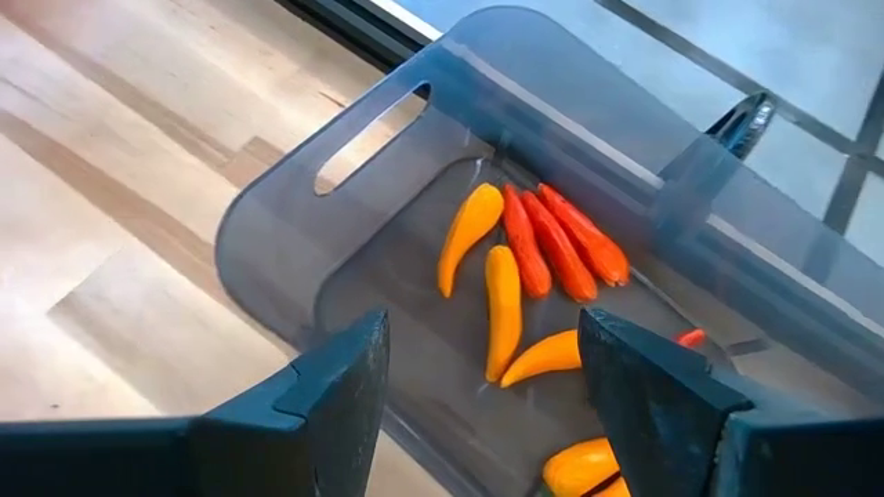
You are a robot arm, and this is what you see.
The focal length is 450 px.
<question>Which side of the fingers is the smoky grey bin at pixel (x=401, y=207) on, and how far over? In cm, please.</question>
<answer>Probably 3.4 centimeters left.</answer>
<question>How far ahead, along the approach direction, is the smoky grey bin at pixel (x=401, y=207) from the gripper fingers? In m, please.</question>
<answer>Approx. 0.112 meters.</answer>
